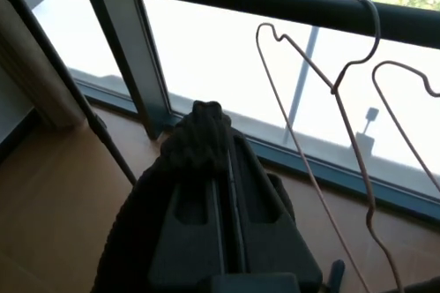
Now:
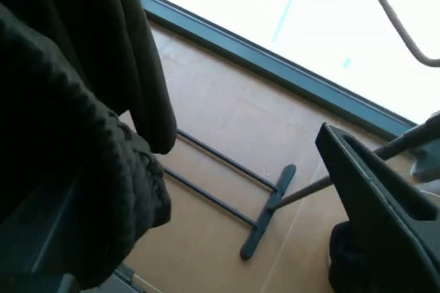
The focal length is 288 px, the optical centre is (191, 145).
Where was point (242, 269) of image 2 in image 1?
out of view
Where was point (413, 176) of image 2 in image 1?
out of view
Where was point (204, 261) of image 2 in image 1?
out of view
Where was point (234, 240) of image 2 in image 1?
out of view
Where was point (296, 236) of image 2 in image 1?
out of view
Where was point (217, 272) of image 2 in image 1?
out of view
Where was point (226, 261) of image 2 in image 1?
out of view
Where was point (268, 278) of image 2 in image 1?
out of view
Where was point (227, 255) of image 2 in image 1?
out of view
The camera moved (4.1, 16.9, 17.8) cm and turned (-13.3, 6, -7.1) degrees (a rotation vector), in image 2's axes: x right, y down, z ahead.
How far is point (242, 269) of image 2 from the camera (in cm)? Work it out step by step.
In image 1: out of view, so can't triangulate
Depth by eye ≈ 97.7 cm
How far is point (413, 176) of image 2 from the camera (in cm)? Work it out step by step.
In image 1: out of view, so can't triangulate
Depth by eye ≈ 116.4 cm
